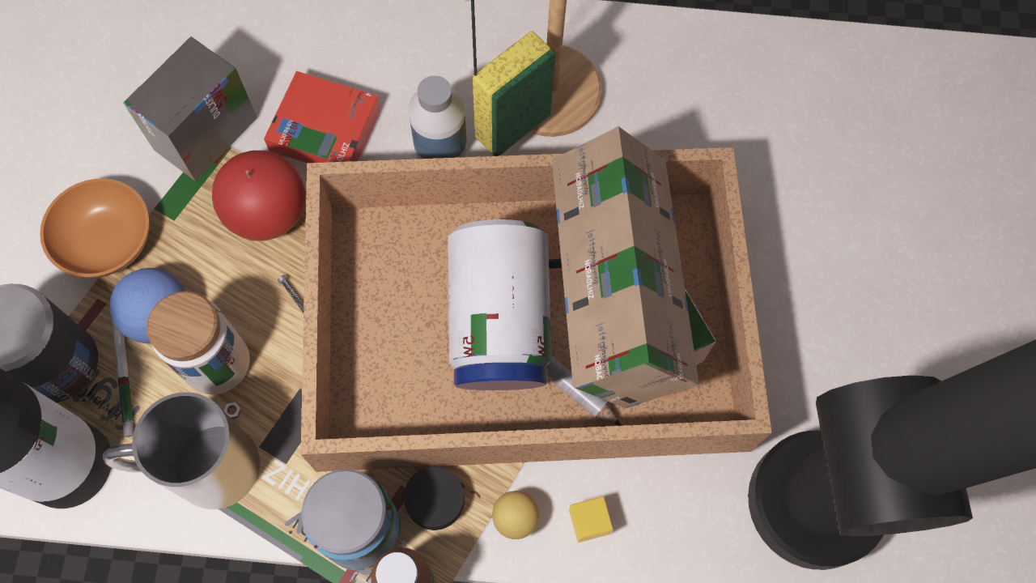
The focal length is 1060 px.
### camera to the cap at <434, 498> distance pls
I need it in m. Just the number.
0.888

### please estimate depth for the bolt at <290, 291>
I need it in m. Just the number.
0.965

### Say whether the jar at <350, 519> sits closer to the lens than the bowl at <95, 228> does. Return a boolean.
true

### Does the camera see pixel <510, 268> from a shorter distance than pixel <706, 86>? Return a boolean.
true

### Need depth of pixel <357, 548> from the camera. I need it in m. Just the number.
0.790

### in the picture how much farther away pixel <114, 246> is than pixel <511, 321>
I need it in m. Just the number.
0.135

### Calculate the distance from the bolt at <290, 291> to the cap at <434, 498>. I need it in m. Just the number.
0.234

